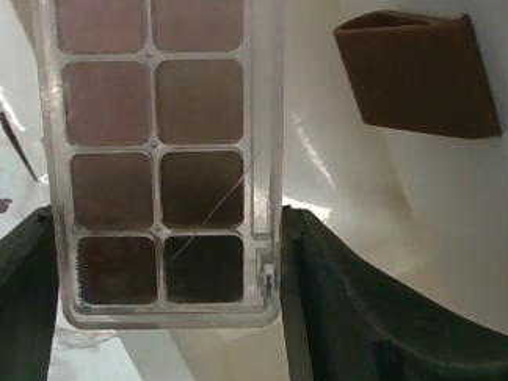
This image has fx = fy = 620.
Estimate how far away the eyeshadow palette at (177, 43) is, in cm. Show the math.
True span ≈ 4.9 cm
Edges: (38, 43), (281, 43)
Span in the image = 281 - 38 = 243 px
Distance from the camera = focal length × true span / span in the image = 620 × 4.9 / 243 = 12.5 cm
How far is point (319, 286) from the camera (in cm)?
10.8
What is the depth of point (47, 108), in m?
0.127
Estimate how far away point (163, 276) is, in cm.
13.7
